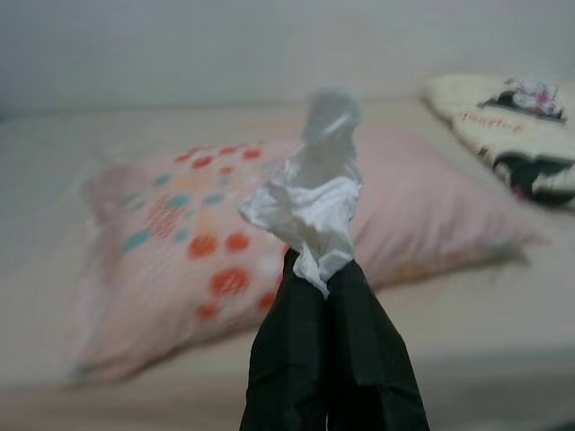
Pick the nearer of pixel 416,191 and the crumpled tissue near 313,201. Closer: the crumpled tissue near 313,201
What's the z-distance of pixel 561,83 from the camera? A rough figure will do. I'd estimate 105 cm.
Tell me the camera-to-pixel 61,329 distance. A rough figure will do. It's roughly 52 cm from the lens.
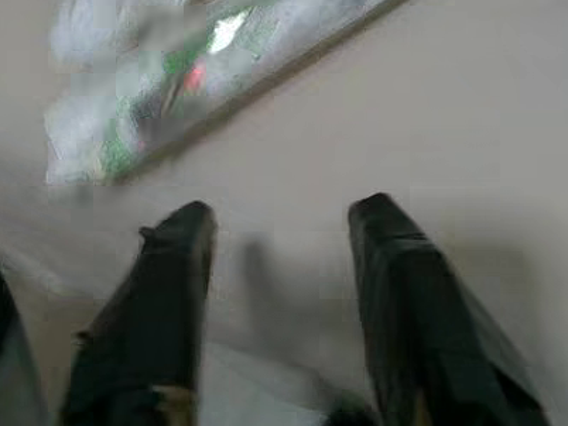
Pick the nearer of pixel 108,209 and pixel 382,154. Closer: pixel 382,154
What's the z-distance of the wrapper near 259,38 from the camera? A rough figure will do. I'd estimate 16 cm.
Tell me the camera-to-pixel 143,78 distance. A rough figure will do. It's roughly 16 cm from the lens.
